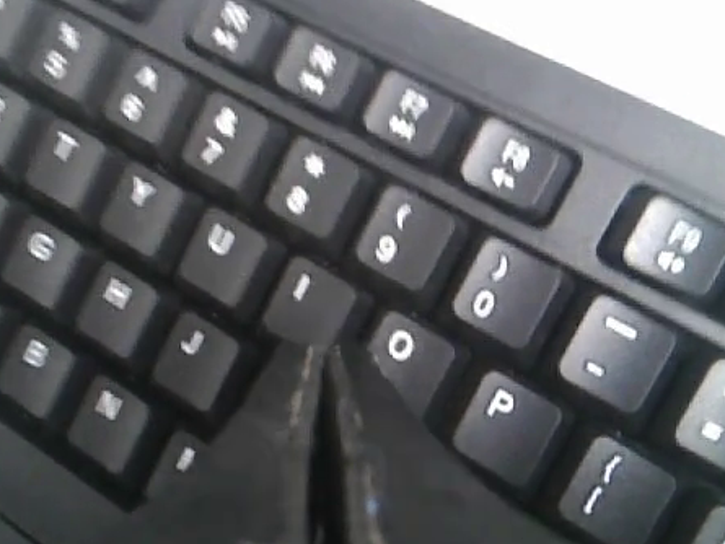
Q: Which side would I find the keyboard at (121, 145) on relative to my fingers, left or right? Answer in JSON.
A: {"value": "left"}
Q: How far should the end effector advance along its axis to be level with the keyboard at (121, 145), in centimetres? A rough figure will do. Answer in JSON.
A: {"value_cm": 5}
